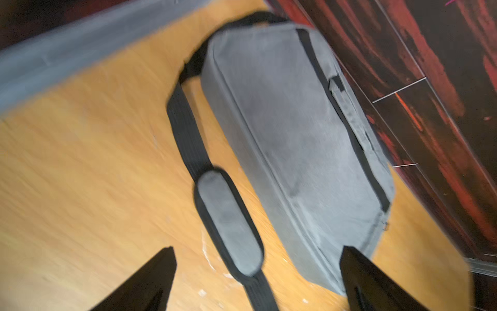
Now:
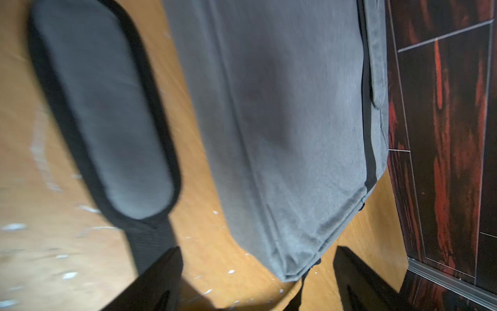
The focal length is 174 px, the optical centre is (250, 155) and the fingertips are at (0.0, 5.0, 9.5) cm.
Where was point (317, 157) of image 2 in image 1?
[338, 208]
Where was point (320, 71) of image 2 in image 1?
[324, 160]
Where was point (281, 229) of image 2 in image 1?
[330, 260]
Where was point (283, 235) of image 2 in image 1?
[333, 264]
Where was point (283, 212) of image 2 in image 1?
[329, 249]
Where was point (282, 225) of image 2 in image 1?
[331, 258]
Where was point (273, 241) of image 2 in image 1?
[328, 269]
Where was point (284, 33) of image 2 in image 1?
[297, 154]
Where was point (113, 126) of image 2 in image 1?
[230, 227]
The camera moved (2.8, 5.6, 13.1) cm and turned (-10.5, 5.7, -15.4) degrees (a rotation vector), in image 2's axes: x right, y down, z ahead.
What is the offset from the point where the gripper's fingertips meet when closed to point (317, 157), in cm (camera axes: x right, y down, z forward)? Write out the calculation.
Same point in image 1: (338, 208)
Lens distortion: small, but non-square pixels can throw off triangulation
Depth ≈ 16.8 cm
Right of the camera = (x − centre x) × depth ÷ focal length = (317 − 250) × 16.8 ÷ 174 = 6.5 cm
Down from the camera = (y − centre y) × depth ÷ focal length = (157 − 155) × 16.8 ÷ 174 = 0.2 cm
Offset = (right, down, depth) − fingertips = (6.5, 0.2, 16.8) − (0.0, 5.0, 9.5) = (6.5, -4.8, 7.3) cm
If I closed now, would that point be between the fingertips? no
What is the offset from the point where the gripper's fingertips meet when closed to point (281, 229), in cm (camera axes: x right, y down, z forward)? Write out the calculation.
Same point in image 1: (330, 260)
Lens distortion: small
With the camera's turn undone = (330, 260) rotated by (10.5, -5.7, 15.4) degrees = (281, 231)
Shift in y = 231 − 229 = 2 px, too small to triangulate
Depth ≈ 15.8 cm
Right of the camera ≈ 2.8 cm
Down from the camera ≈ 6.3 cm
Offset = (right, down, depth) − fingertips = (2.8, 6.3, 15.8) − (0.0, 5.0, 9.5) = (2.8, 1.3, 6.3) cm
If I closed now, would that point be between the fingertips? no
